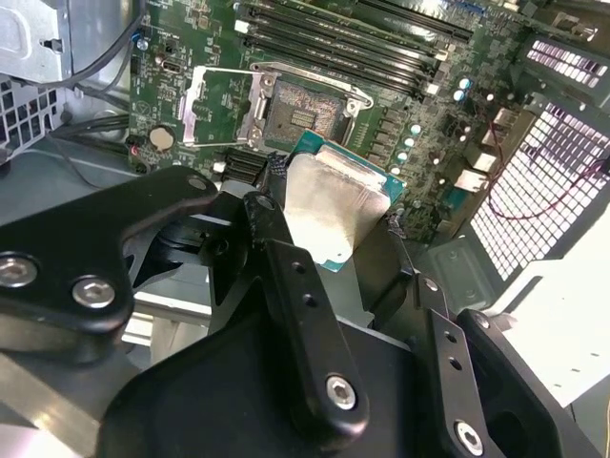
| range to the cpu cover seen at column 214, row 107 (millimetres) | 315 |
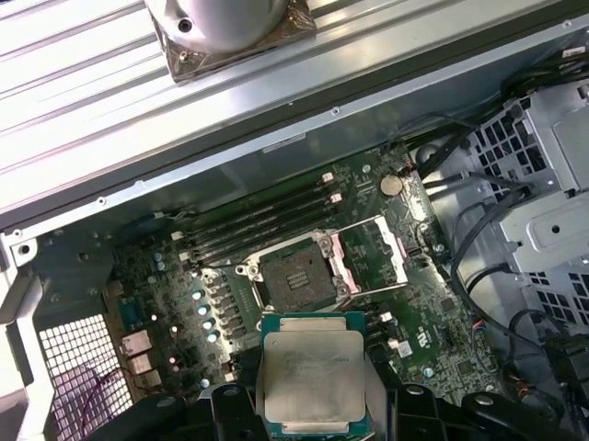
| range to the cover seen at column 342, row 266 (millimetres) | 331 |
